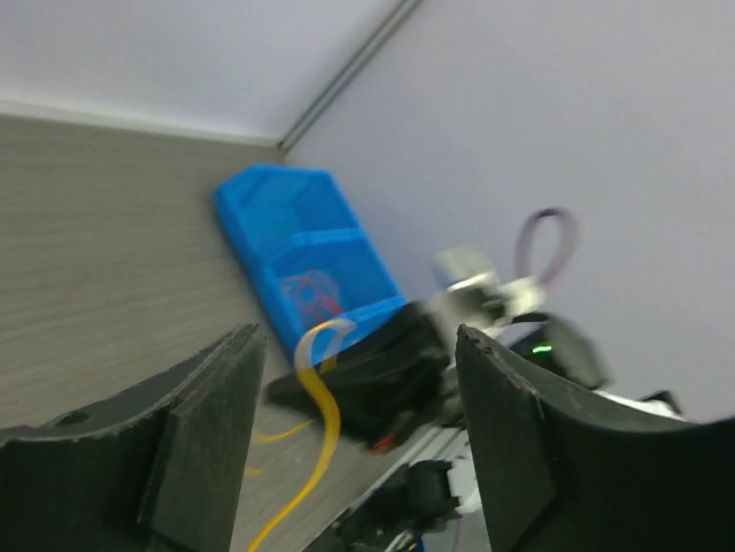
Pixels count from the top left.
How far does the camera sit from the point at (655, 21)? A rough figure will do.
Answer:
679 millimetres.
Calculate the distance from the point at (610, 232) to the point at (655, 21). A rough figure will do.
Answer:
325 millimetres.
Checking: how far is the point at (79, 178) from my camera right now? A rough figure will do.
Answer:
636 millimetres.
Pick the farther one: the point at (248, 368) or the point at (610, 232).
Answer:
The point at (610, 232).
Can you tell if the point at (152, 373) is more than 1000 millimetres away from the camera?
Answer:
No.
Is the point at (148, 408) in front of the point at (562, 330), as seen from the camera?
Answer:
Yes.
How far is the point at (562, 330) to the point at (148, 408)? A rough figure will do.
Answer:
304 millimetres.
